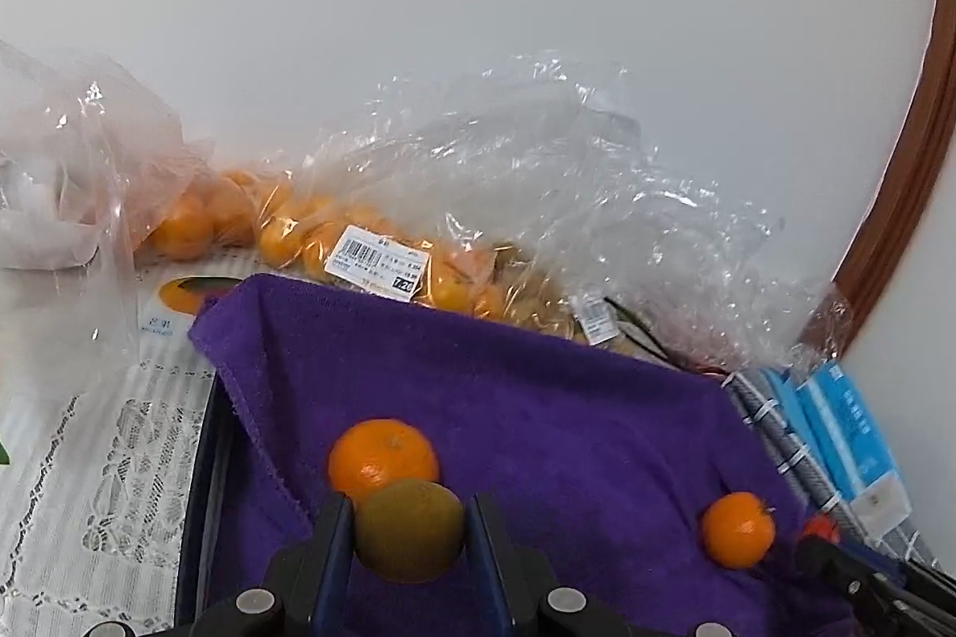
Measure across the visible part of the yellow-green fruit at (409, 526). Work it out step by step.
Physical size ~ 2.5 cm
Edges: (409, 479), (409, 583)
Size in the image = 583 - 479 = 104 px
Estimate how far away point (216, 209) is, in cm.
29.0
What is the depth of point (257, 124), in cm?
31.7
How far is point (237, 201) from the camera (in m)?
0.297
